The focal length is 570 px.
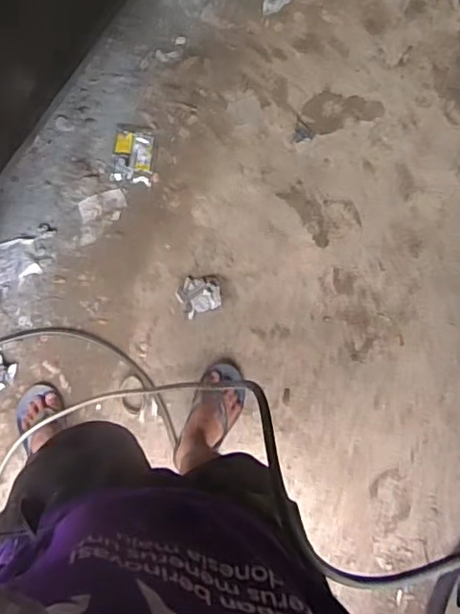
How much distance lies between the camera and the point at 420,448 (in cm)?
154.9

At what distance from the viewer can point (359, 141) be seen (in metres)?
1.555

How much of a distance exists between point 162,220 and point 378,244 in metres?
0.581

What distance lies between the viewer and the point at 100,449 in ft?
2.851

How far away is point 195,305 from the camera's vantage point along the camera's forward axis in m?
1.495

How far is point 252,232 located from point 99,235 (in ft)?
1.380

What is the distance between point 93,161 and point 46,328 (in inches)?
18.90

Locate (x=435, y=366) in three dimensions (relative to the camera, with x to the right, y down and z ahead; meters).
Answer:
(0.528, 0.146, 1.560)

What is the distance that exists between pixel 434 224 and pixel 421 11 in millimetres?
624

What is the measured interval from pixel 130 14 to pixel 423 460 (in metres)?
1.431

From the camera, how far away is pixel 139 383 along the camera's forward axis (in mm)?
1516

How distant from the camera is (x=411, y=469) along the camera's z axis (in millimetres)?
1551

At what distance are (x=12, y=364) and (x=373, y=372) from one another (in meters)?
0.957

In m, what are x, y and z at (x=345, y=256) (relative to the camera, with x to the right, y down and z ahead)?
(0.303, -0.136, 1.538)

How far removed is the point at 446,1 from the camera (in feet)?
5.284

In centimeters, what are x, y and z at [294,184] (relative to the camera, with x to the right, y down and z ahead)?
(17.2, -32.7, 152.1)

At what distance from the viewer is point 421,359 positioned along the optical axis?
5.115ft

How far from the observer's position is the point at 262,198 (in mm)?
1509
